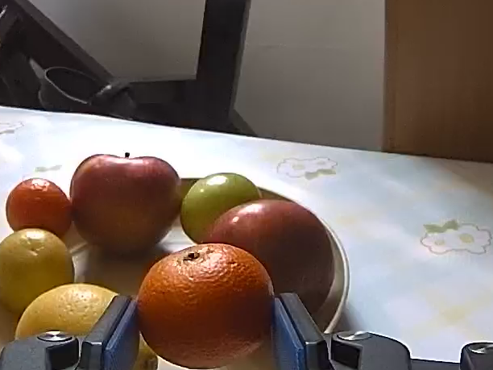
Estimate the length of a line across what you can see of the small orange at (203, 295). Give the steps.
Actual span ≈ 2.9 cm
Opposite edges: (198, 245), (212, 368)
Span in the image = √((212 − 198)² + (368 − 245)²) = 124 px
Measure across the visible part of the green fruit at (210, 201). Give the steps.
Actual span ≈ 4.5 cm
Opposite edges: (181, 224), (245, 176)
Span in the image = √((245 − 181)² + (224 − 176)²) = 80 px
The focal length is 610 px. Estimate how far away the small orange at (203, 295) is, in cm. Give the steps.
Distance = focal length × actual span / span in the image = 610 × 2.9 / 124 = 14.3 cm
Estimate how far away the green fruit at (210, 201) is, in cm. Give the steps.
Distance = focal length × actual span / span in the image = 610 × 4.5 / 80 = 34.3 cm
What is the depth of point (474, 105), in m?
0.45
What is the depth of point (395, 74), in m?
0.47
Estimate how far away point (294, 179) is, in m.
0.44
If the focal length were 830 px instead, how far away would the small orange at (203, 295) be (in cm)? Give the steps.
Distance = focal length × actual span / span in the image = 830 × 2.9 / 124 = 19.4 cm
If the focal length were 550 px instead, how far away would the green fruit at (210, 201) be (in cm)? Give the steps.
Distance = focal length × actual span / span in the image = 550 × 4.5 / 80 = 30.9 cm
